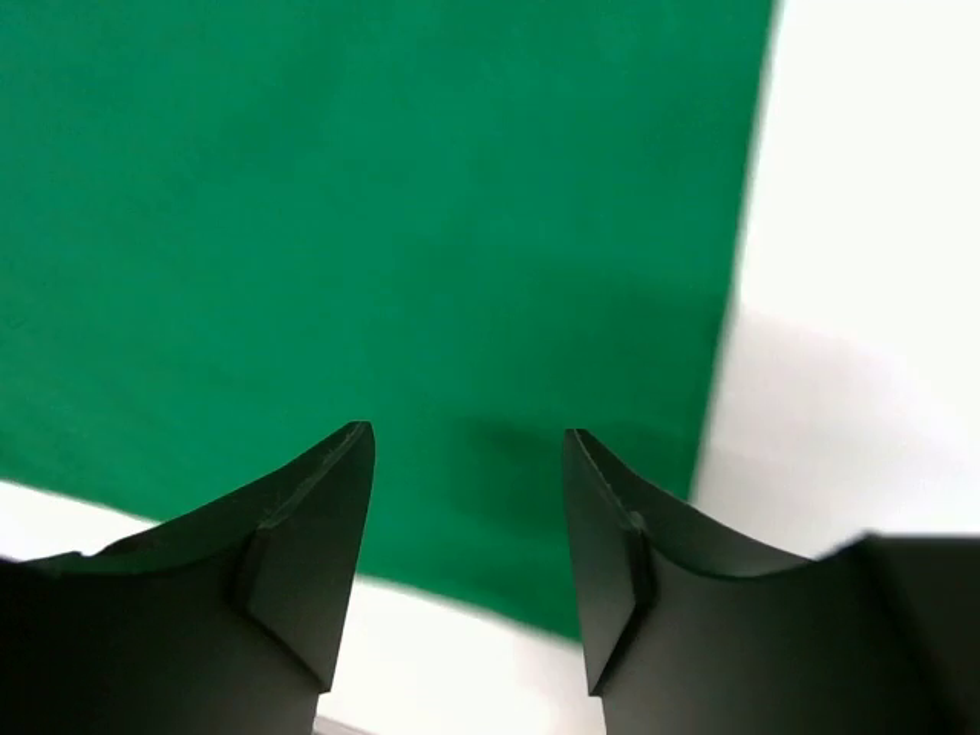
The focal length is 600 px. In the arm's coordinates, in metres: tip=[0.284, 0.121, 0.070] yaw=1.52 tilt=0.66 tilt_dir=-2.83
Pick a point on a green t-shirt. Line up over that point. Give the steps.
Green t-shirt: at (385, 231)
Spot straight below the gripper: (515, 383)
Gap right in the image ~ -0.044 m
Gap up in the image ~ 0.049 m
Image right, in the arm's axes = (cos(yaw), sin(yaw)) = (cos(1.52), sin(1.52)) = (0.051, 0.999)
Image up, in the arm's axes = (-sin(yaw), cos(yaw)) = (-0.999, 0.051)
Move = gap right * image right + gap up * image up = -0.044 * (0.051, 0.999) + 0.049 * (-0.999, 0.051) = (-0.051, -0.041) m
New position = tip + move = (0.284, 0.121) + (-0.051, -0.041) = (0.233, 0.080) m
Distance to move = sqrt((-0.051)**2 + (-0.041)**2) = 0.065 m
Lined up to begin with (within 0.02 m)? 0.065 >= 0.02, so no
